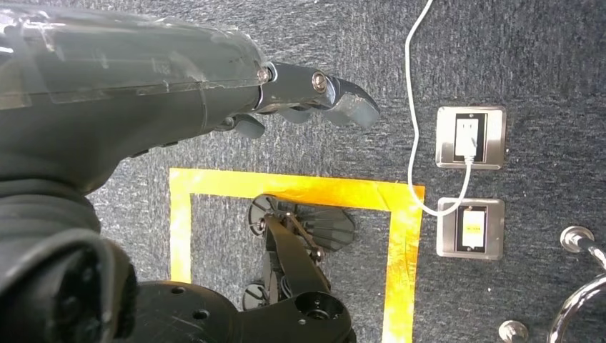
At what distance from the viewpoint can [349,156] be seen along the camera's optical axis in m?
0.710

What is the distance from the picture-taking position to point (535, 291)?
675mm

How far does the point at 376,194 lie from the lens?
0.709 m

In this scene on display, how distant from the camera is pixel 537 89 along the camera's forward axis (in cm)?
64.1

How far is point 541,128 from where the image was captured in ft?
2.116

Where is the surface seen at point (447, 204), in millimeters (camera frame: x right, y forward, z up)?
(319, 685, -80)

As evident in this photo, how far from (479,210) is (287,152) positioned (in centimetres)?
44.6

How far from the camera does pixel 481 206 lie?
2.207 feet

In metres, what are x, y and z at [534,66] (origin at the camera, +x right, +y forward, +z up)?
(0.481, 0.639, 0.215)

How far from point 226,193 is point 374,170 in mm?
361

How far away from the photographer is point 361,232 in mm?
718

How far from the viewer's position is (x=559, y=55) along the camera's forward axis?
2.063 feet

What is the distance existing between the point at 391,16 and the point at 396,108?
0.202 metres

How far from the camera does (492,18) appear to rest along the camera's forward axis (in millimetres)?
648

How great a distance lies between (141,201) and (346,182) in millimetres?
539

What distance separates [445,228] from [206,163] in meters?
0.579

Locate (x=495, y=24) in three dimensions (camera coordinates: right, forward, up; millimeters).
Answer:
(405, 647, 305)

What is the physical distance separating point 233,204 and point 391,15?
22.50 inches
